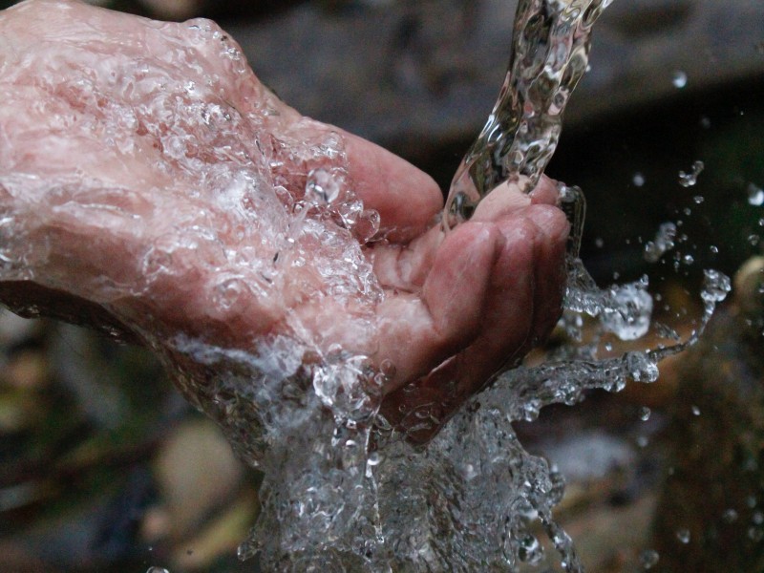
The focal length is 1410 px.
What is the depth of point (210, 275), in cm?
26.7
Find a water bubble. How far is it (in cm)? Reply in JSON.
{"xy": [627, 311], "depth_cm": 36.7}
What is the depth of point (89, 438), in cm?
45.2
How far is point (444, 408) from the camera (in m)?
0.289
